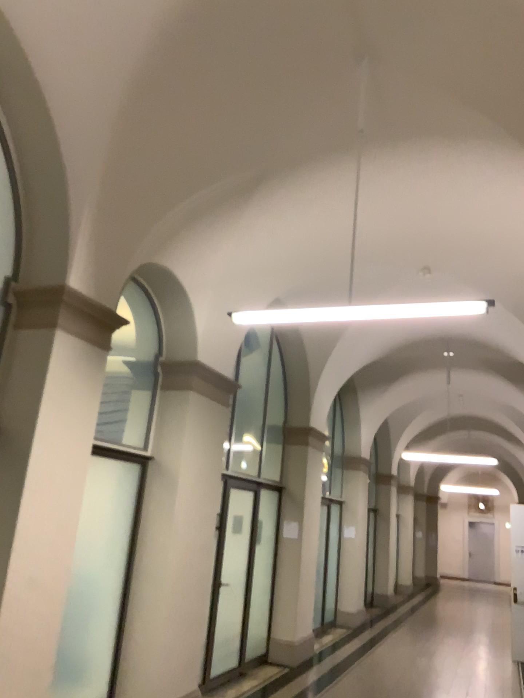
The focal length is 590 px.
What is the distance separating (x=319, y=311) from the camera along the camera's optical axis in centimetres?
351

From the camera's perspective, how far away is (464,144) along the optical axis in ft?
14.5

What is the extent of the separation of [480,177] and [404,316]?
1946mm

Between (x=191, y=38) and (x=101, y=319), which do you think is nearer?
(x=191, y=38)

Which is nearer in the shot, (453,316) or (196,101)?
(453,316)

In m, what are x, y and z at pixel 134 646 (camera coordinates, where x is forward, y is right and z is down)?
(4.68, -1.02, 2.44)

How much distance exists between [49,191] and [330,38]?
2.01m

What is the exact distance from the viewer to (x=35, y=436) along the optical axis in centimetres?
347

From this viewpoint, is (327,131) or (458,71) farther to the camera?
(327,131)

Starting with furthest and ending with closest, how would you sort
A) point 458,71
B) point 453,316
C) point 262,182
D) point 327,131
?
point 262,182, point 327,131, point 458,71, point 453,316

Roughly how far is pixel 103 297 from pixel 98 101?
123 cm

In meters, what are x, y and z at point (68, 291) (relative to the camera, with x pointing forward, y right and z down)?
(3.70, -1.22, -0.31)

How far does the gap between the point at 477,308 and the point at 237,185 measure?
232cm

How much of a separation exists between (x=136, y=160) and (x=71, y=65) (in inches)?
27.5

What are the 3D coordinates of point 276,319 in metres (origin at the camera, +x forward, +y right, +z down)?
(3.69, 0.09, -0.14)

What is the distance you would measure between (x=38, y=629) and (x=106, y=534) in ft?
4.25

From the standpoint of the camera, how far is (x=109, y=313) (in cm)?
400

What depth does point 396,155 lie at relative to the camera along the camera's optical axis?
188 inches

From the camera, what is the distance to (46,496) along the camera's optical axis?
349 centimetres

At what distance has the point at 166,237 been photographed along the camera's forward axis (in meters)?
4.64

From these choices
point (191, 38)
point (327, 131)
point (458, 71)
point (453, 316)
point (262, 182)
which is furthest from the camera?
point (262, 182)

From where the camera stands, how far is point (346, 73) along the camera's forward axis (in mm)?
3959

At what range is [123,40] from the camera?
3406 millimetres
